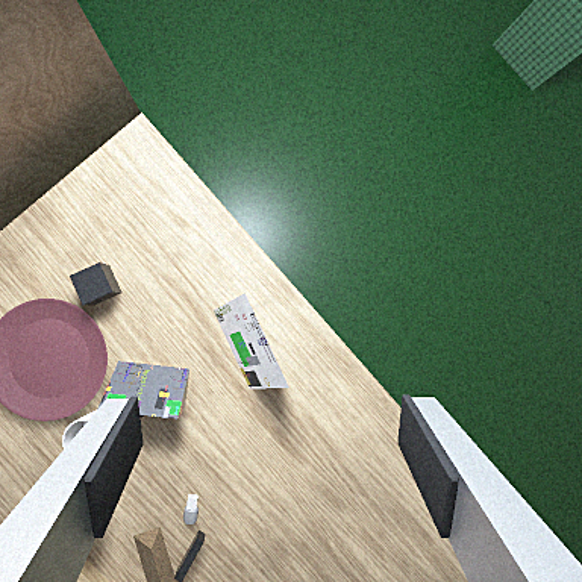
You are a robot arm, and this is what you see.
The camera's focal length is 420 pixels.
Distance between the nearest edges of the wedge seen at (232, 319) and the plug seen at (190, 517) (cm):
14.4cm
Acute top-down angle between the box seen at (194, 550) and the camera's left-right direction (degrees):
61 degrees
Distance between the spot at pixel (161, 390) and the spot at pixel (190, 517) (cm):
16.0cm
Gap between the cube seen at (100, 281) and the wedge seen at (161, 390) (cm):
7.5cm
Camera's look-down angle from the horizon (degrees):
84 degrees
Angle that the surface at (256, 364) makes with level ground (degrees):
64 degrees
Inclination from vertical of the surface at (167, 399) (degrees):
40 degrees
